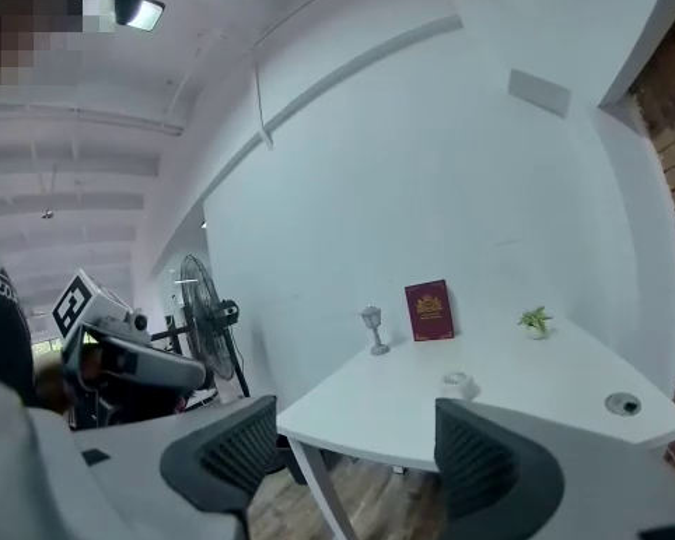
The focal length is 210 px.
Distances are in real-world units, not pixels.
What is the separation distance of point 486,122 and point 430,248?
21.22 inches

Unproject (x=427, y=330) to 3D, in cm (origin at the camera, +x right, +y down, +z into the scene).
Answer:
(34.0, 22.9, 73.4)

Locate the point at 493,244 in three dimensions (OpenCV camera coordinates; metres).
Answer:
(0.539, -0.099, 0.626)

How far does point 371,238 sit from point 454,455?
0.859m

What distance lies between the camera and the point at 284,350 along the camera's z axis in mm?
1236

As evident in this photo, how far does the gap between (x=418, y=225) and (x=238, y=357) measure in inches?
64.20

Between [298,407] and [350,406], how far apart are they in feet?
0.475

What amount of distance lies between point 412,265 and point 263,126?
1.212m

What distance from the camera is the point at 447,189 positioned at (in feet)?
2.318

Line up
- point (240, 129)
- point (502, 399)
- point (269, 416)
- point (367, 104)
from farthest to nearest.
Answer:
point (240, 129)
point (367, 104)
point (502, 399)
point (269, 416)

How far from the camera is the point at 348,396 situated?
49.0cm

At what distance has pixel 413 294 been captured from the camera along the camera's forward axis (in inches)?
30.02

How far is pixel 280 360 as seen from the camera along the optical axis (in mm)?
1270

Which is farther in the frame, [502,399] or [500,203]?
[500,203]

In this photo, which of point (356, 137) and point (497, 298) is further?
point (356, 137)

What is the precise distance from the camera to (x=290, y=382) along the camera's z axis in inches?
48.59

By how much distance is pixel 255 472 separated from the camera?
0.197 feet

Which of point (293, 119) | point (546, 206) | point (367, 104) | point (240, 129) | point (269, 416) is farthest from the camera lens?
point (240, 129)

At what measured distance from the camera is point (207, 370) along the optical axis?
0.174 m

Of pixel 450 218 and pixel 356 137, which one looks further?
pixel 356 137

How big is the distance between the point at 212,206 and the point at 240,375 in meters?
1.354

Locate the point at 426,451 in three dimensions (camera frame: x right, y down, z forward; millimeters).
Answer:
(134, 280, 243)

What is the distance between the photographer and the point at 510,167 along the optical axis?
57.3 cm
